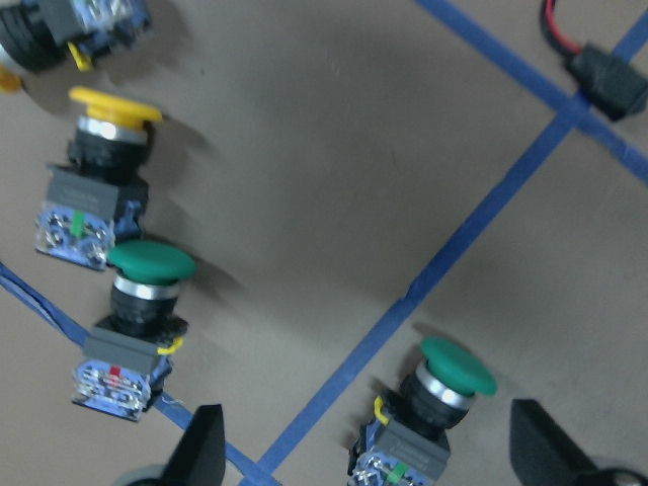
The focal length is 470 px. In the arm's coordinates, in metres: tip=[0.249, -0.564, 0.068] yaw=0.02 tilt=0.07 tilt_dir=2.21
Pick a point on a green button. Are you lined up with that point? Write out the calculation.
Green button: at (453, 365)
Where the gripper would land: (358, 350)
Offset right in the picture ≈ 0.040 m
Offset up in the picture ≈ 0.002 m
Picture right, in the arm's axes = (cos(yaw), sin(yaw)) = (cos(0.02), sin(0.02)) = (1.000, 0.020)
Picture up, in the arm's axes = (-sin(yaw), cos(yaw)) = (-0.020, 1.000)
Move = offset right × picture right + offset up × picture up = 0.040 × (1.000, 0.020) + 0.002 × (-0.020, 1.000) = (0.040, 0.003) m
Target = tip + move = (0.249, -0.564) + (0.040, 0.003) = (0.289, -0.561) m
Distance to move = √(0.040² + 0.003²) = 0.040 m
Lined up (within 0.02 m)? 0.040 ≥ 0.02, so no
